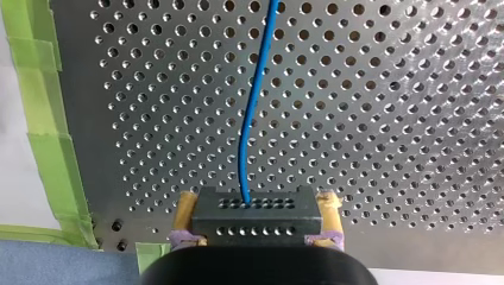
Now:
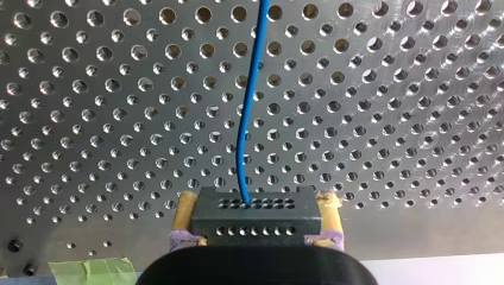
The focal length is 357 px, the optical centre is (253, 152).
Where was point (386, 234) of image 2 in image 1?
[393, 248]
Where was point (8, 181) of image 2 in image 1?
[124, 178]
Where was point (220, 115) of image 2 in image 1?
[277, 146]
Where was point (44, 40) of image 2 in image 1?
[172, 90]
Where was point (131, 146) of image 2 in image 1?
[212, 162]
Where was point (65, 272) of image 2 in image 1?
[146, 251]
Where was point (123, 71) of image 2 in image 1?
[217, 112]
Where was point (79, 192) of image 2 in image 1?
[170, 191]
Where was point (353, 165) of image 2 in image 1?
[370, 191]
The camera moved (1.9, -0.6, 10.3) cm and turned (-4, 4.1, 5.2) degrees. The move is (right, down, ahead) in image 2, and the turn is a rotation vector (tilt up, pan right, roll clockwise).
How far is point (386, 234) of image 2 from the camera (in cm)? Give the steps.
Match in image 1: (393, 248)
Lens distortion: small
Corrected for the turn = (393, 248) rotated by (4, -4.1, -5.2) degrees = (369, 208)
Shift in y = 208 - 234 = -26 px
Pixels from centre = 208 - 152 = 56 px
Depth = (focal length * move down - pixels from centre * move ahead) / shift = (357 * (-0.6) - 56 * 10.3) / (-26) = (-214.2 - 576.8) / (-26) = -791 / (-26) = 30.4 cm
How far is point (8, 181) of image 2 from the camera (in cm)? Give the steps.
Match in image 1: (124, 178)
Lens distortion: small
Corrected for the turn = (124, 178) rotated by (4, -4.1, -5.2) degrees = (97, 166)
Shift in x = 97 - 8 = 89 px
Pixels from centre = 97 - 253 = -156 px
Depth = (focal length * move right - pixels from centre * move ahead) / shift = (357 * 1.9 - (-156) * 10.3) / 89 = (678.3 - (-1606.8)) / 89 = 2285.1 / 89 = 25.7 cm
